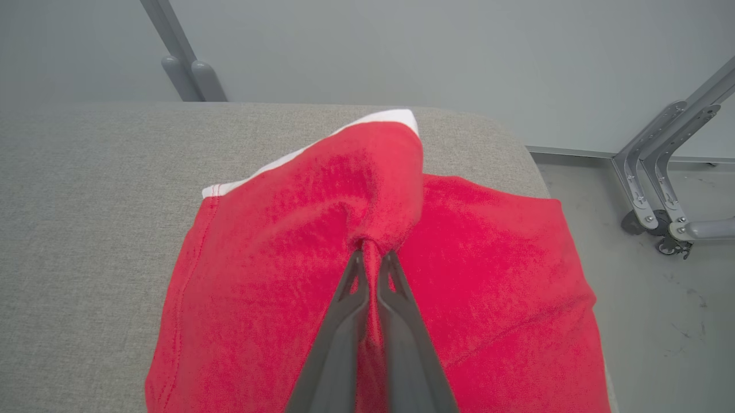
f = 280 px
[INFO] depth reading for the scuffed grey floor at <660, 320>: 58.2 centimeters
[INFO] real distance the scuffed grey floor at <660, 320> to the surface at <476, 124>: 65.5 centimeters
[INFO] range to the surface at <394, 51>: 50.8 centimeters
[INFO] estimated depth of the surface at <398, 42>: 49.6 centimeters
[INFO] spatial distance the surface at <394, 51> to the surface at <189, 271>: 50.4 centimeters
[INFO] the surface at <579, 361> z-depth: 17.7 centimeters
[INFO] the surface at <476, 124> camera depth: 32.4 centimeters
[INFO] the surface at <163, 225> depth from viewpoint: 22.0 centimeters
